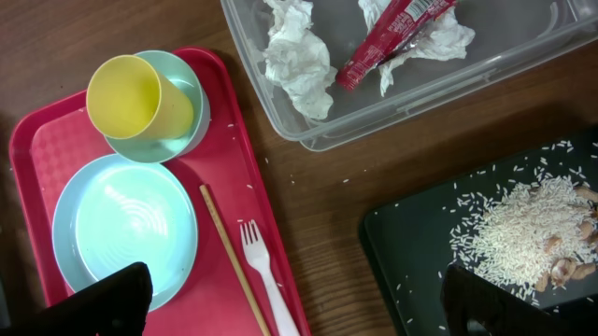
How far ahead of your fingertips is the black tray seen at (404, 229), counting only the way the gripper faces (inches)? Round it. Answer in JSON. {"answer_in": 7}
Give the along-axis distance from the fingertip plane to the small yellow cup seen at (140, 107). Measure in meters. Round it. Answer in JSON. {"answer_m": 0.24}
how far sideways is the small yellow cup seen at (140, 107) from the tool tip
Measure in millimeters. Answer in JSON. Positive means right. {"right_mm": -163}
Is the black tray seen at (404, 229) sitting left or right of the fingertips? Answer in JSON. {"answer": "right"}
